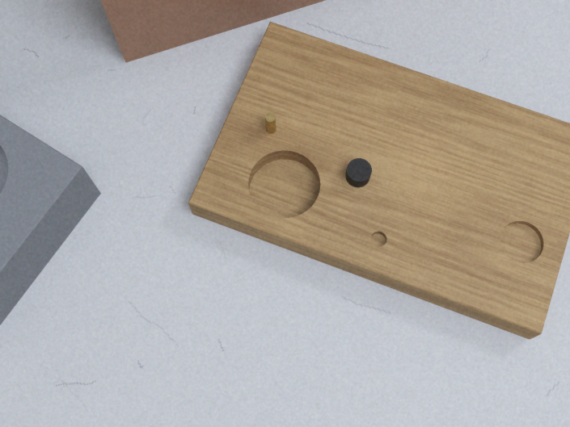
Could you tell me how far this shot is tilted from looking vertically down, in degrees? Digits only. 18
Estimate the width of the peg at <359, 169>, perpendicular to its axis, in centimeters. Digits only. 1.1
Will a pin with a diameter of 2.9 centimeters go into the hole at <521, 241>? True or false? False.
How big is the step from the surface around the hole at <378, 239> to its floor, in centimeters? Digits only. 0.3
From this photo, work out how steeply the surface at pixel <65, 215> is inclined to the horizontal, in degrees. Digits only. 90
